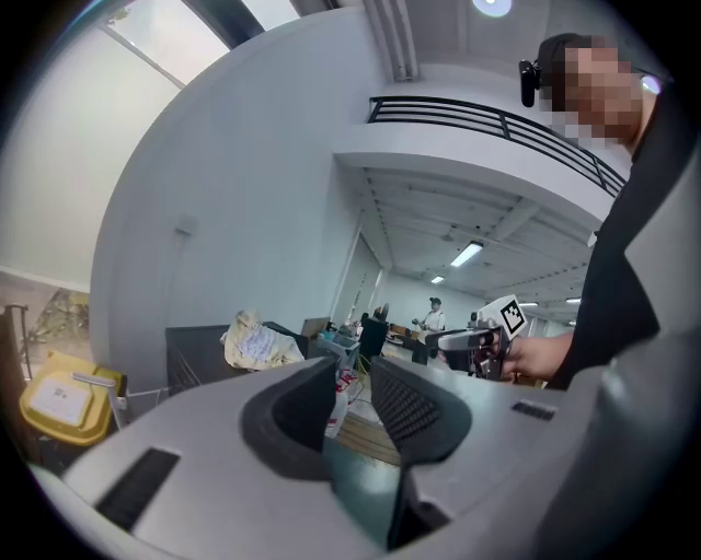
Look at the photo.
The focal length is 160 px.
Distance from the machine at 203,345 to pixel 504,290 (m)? 5.95 meters
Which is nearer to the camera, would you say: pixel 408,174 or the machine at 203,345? the machine at 203,345
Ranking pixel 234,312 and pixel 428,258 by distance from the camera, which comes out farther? pixel 428,258
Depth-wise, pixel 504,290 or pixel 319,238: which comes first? pixel 319,238
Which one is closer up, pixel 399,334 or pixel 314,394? pixel 314,394
